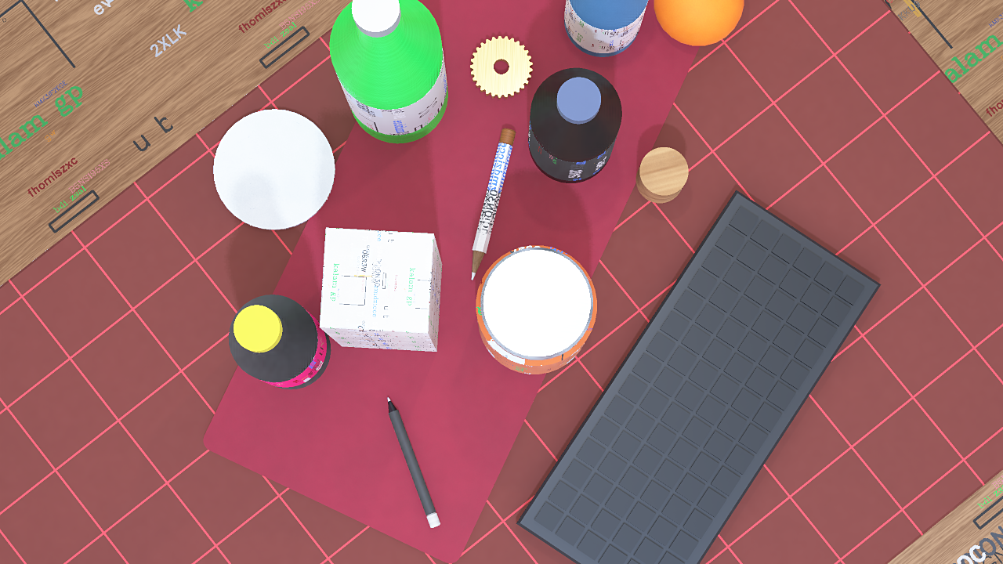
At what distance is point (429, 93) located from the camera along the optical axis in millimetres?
1508

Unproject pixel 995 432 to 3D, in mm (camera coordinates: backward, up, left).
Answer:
(-1632, -114, -372)

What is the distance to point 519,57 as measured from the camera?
1647mm

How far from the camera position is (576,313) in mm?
1494

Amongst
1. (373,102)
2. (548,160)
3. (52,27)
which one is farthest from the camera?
(52,27)

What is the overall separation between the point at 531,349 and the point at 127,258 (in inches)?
13.65

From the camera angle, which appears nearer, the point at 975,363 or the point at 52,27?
the point at 975,363

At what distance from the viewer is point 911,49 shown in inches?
65.30

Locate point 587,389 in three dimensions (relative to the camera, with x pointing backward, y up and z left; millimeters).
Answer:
(-1635, -81, -65)

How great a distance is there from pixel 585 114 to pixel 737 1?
20.8 cm

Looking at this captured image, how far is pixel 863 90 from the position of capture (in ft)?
5.432

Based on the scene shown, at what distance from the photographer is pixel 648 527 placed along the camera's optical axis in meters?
1.611

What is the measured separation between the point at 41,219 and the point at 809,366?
1167 mm

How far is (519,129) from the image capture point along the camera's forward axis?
1.651 metres

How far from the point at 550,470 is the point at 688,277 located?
0.585 ft

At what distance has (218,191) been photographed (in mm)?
1643

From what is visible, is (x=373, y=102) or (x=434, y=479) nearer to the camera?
(x=373, y=102)

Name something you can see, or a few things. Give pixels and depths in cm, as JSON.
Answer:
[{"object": "box", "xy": [381, 289], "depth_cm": 143.5}, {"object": "pen", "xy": [413, 465], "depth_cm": 161.9}]
